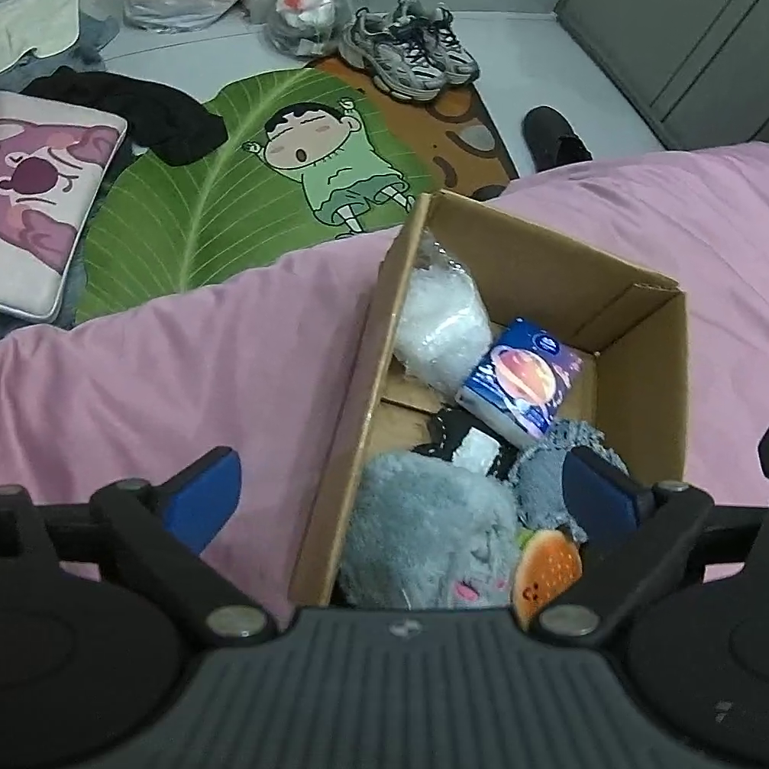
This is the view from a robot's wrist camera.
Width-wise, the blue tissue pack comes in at five centimetres.
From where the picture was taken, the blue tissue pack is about twenty-nine centimetres away.
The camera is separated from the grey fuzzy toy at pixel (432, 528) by twenty centimetres.
